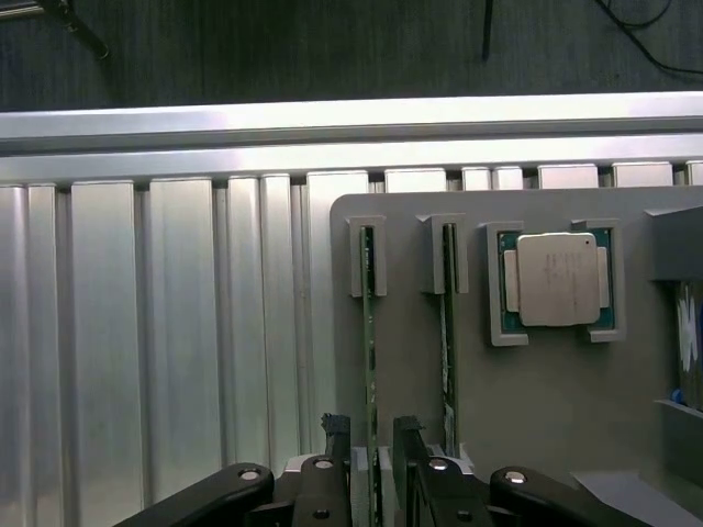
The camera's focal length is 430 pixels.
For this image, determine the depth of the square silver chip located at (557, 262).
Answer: about 19.9 cm
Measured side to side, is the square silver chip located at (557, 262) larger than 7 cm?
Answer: nope
